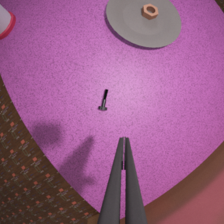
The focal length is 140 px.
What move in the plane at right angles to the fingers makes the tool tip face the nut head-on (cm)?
Needs 6.6 cm to the right and 20.4 cm up to point at the nut.
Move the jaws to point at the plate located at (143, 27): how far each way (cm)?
Shift it 4.5 cm to the right and 14.6 cm up.
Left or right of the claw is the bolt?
Left!
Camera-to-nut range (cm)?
Looks like 29.2 cm.
